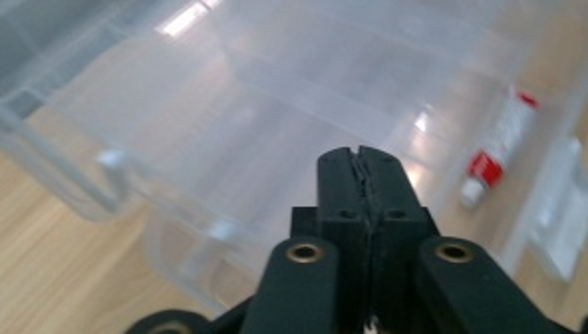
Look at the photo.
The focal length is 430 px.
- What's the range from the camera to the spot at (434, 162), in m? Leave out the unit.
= 0.363
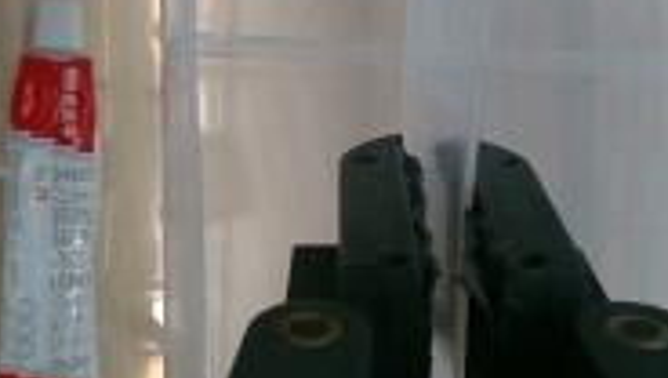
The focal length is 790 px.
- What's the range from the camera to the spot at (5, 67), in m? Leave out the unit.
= 0.251
